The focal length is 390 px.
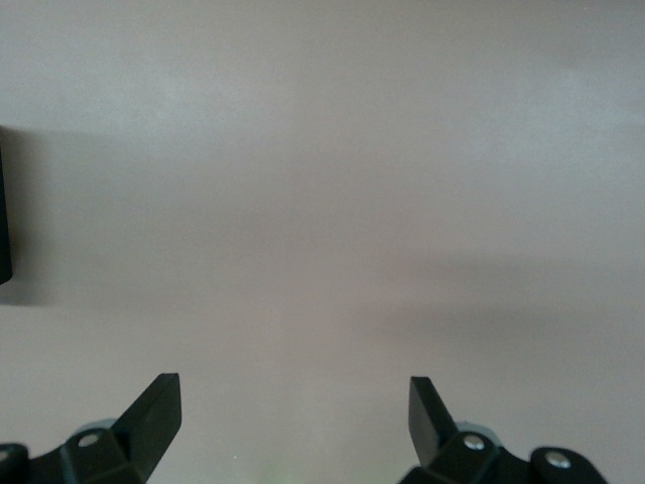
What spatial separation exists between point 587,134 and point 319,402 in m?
0.547

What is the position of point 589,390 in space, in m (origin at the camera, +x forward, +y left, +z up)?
(0.602, -0.412, -0.230)

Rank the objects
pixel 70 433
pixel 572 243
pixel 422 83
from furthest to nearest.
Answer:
pixel 70 433 > pixel 572 243 > pixel 422 83

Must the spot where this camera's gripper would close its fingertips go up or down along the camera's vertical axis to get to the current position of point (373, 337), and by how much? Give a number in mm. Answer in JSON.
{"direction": "down", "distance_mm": 81}

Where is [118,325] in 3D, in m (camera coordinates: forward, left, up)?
(0.586, 0.312, -0.123)

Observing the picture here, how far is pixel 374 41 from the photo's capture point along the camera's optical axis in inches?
19.93

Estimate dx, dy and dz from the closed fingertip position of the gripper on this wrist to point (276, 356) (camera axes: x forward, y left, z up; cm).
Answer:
(43.0, 6.3, -11.2)

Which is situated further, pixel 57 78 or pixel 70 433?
pixel 70 433

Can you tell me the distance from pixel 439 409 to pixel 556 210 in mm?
528

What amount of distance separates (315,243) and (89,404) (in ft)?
1.462

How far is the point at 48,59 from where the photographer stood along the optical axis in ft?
1.682

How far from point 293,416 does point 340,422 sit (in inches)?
2.92

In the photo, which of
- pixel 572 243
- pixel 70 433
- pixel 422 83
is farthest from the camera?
pixel 70 433

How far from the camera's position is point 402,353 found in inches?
23.29

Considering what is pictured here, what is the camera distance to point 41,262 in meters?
0.567

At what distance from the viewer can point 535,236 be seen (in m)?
0.555

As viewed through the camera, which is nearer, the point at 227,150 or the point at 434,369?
the point at 227,150

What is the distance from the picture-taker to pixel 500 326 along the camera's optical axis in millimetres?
582

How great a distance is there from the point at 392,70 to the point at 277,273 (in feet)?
1.051

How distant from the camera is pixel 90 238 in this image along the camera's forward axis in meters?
0.560

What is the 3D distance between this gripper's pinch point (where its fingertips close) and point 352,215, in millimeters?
403

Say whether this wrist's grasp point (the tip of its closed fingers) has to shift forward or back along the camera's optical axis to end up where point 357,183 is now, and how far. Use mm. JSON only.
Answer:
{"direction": "forward", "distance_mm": 378}

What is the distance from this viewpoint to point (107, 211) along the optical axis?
1.810ft

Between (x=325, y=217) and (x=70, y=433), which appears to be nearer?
(x=325, y=217)

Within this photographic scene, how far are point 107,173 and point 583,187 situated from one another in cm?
66.6

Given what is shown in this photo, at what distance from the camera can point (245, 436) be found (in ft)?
2.039

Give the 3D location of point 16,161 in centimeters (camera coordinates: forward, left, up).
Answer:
(53.9, 43.0, 11.4)
